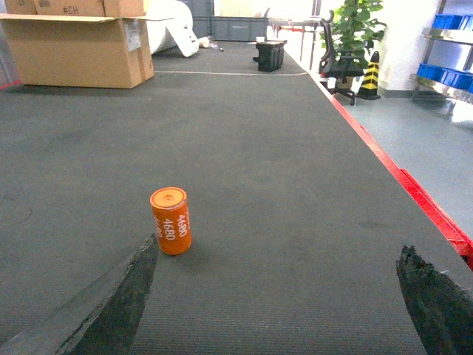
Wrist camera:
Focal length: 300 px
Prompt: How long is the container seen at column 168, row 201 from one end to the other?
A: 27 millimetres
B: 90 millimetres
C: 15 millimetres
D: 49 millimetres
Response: B

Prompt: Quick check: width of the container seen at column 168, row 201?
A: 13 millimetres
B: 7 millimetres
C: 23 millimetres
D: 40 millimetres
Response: D

